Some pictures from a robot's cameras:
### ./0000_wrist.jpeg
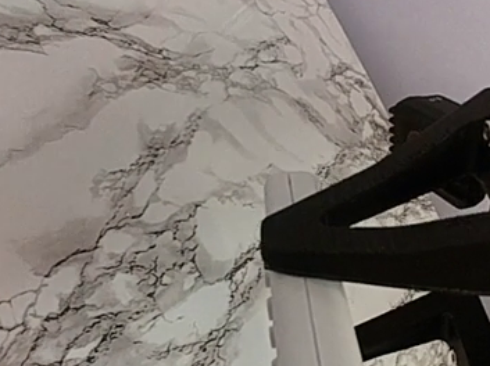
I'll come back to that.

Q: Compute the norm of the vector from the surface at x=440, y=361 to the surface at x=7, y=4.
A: 502 mm
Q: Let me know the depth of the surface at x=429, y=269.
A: 90 mm
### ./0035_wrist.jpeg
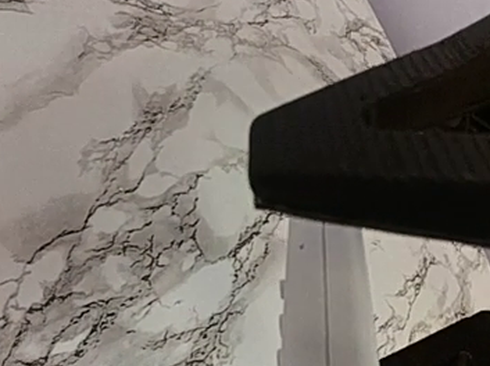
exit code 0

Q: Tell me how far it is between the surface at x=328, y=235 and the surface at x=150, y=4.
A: 270 mm
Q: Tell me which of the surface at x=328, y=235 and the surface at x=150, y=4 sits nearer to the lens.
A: the surface at x=328, y=235
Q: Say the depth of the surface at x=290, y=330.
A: 77 mm
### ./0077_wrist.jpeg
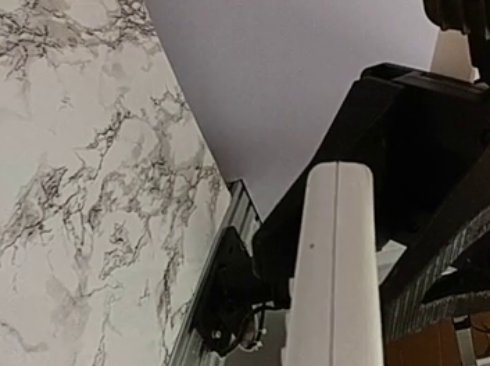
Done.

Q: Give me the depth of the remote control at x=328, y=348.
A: 72 mm
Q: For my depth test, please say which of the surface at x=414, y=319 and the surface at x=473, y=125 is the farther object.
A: the surface at x=473, y=125
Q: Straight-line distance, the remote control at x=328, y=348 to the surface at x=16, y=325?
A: 297 mm
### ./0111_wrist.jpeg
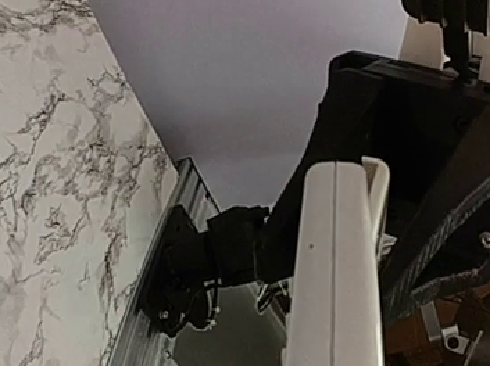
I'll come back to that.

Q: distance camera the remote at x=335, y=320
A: 77 mm
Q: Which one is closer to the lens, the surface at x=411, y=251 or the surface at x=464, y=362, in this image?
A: the surface at x=411, y=251
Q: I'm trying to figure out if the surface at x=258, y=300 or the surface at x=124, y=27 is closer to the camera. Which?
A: the surface at x=124, y=27
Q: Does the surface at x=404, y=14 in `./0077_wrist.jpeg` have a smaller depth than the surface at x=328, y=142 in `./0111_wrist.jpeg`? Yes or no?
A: no
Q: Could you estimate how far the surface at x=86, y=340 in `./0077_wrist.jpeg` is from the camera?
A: 360 mm
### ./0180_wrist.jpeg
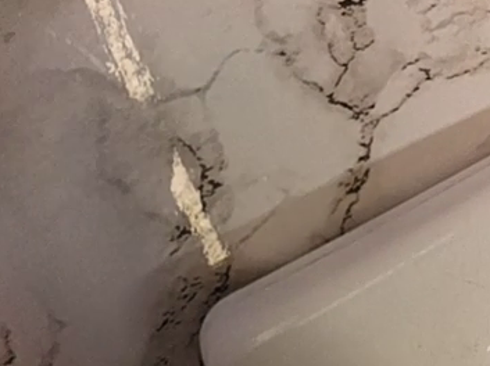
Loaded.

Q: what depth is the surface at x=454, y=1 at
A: 102 mm
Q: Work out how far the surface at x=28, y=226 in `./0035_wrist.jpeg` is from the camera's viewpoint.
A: 204 mm
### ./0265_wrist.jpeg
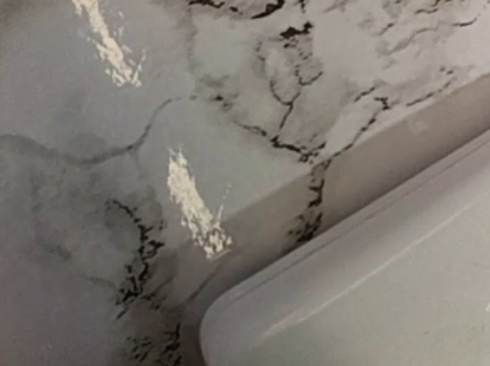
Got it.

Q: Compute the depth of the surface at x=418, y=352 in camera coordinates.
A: 80 mm
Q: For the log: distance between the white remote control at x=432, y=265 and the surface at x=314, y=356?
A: 26 mm
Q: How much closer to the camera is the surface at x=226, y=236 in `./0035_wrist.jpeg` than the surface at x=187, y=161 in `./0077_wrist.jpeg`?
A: 344 mm
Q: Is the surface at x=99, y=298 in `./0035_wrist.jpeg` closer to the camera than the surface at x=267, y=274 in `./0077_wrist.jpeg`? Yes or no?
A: no
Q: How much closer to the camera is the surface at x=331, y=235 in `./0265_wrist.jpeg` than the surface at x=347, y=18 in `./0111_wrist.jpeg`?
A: 533 mm
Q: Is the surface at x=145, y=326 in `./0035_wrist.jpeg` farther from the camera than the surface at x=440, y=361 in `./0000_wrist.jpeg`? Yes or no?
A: no
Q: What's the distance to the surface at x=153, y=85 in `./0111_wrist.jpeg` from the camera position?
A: 691 mm
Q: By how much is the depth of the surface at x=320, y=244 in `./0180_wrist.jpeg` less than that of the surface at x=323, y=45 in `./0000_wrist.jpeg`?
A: 490 mm
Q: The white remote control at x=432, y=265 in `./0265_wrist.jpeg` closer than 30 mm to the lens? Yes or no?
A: no
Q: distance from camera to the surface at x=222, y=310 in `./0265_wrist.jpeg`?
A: 78 mm
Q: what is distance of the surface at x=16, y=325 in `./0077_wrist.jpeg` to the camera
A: 299 mm
